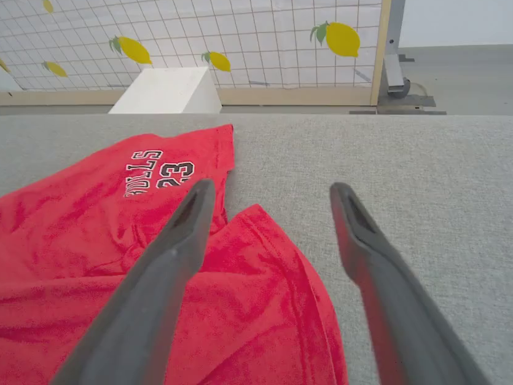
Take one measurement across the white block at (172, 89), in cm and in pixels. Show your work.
Real size ≈ 25.4 cm
Edge pixels: (125, 91), (215, 89)
Apparent size = √((215 − 125)² + (91 − 89)²) = 90 px
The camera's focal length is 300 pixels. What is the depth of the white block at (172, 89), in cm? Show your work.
Distance = focal length × real size / apparent size = 300 × 25.4 / 90 = 84.7 cm
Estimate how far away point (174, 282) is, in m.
0.073
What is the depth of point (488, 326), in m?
0.171
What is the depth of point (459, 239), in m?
0.209
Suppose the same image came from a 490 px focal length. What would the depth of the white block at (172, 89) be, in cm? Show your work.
Distance = focal length × real size / apparent size = 490 × 25.4 / 90 = 138.3 cm
